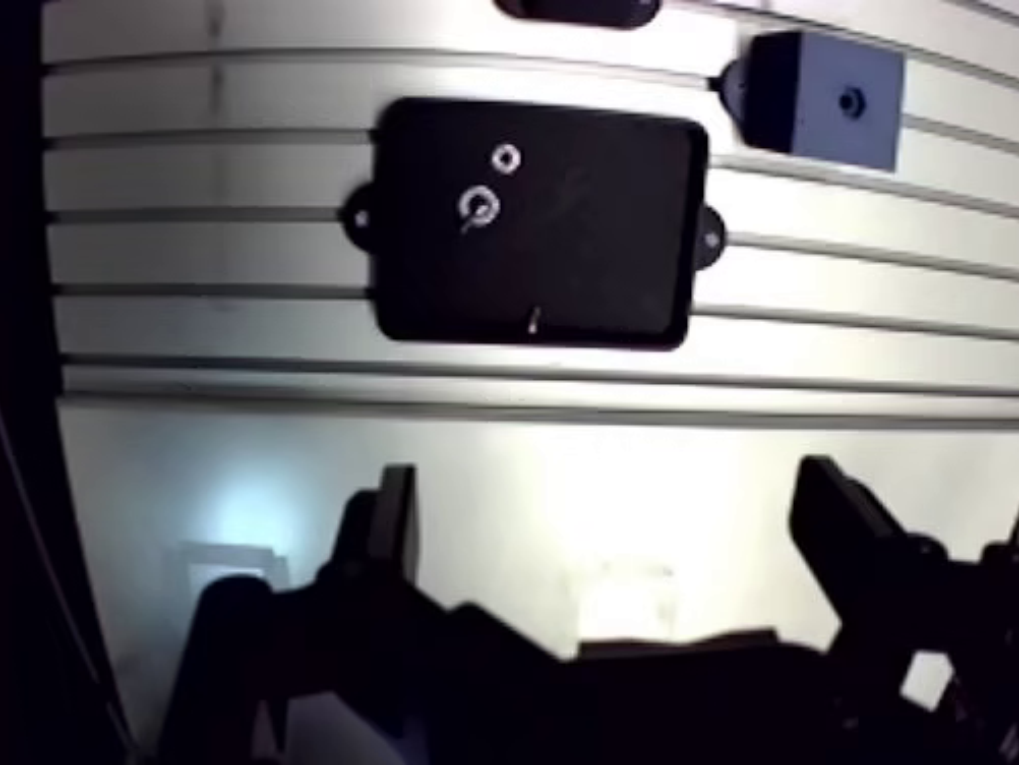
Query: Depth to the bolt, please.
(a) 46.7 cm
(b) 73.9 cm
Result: (a) 46.7 cm
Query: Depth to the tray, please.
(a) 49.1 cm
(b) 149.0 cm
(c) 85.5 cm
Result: (a) 49.1 cm
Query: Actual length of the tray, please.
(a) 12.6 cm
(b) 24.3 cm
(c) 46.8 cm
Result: (b) 24.3 cm
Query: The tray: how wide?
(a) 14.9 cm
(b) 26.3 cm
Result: (a) 14.9 cm
